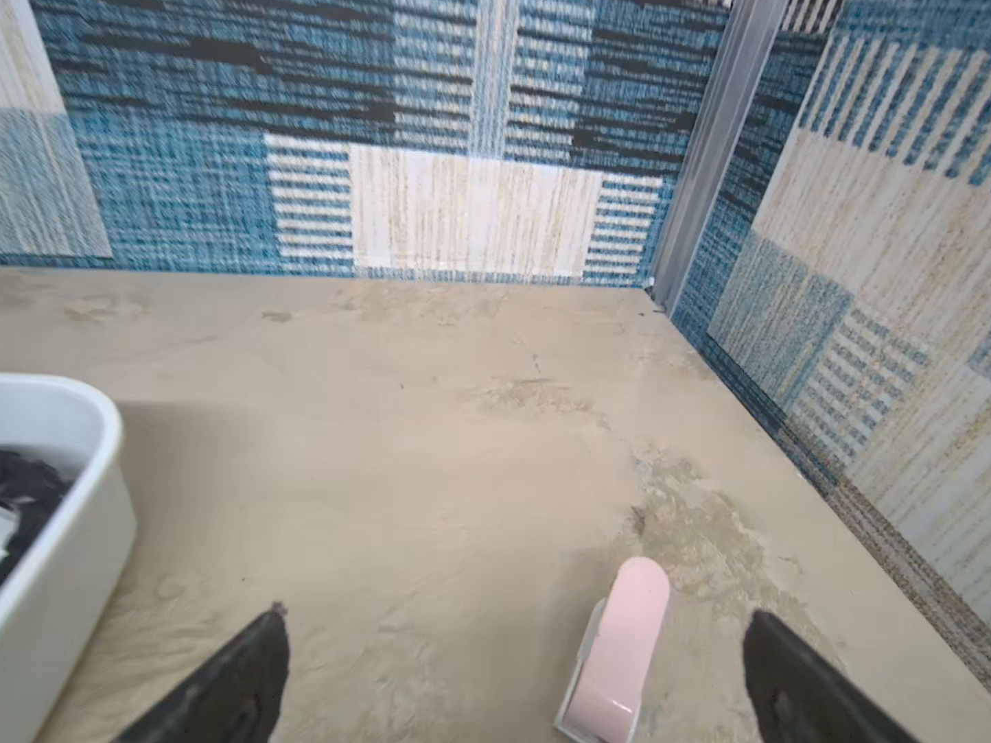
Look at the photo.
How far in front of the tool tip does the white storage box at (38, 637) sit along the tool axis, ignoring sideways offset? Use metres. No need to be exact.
approximately 0.04 metres
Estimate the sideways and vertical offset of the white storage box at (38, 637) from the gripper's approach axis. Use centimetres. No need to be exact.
left 16 centimetres and down 5 centimetres
